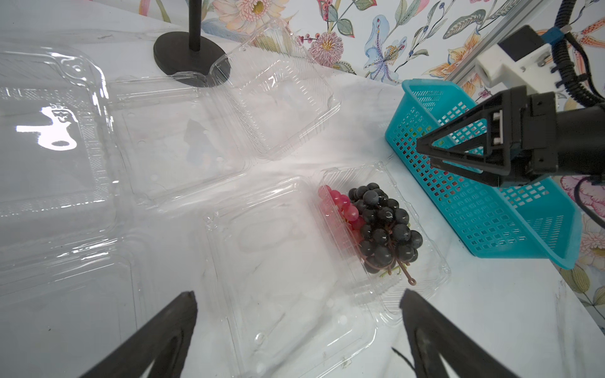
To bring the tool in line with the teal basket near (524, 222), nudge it right.
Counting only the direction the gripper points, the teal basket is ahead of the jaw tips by 17.0 cm.
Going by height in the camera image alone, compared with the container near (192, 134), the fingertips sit lower.
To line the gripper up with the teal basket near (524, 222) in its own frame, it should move 30.2 cm right and 8.4 cm down.
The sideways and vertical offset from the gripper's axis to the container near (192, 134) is 14.1 cm left and 1.7 cm up.
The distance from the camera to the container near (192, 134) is 27.9 cm.
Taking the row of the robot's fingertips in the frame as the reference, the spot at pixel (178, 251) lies above it.
